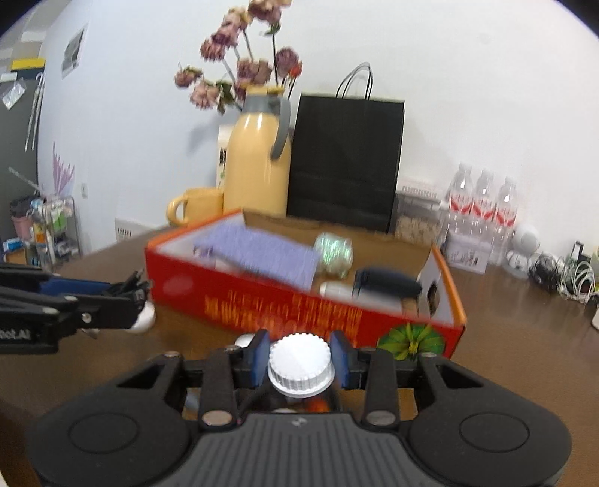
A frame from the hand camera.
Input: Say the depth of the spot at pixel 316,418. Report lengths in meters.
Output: That's 0.056 meters.
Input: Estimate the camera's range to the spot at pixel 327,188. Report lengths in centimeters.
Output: It's roughly 62.5 centimeters from the lens.
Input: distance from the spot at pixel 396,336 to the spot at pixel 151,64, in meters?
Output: I'd say 1.275 meters.
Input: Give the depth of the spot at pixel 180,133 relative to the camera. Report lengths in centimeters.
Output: 85.5 centimeters from the camera.
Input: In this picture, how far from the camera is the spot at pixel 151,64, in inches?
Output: Depth: 31.0 inches.
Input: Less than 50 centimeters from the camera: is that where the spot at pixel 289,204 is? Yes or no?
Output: no
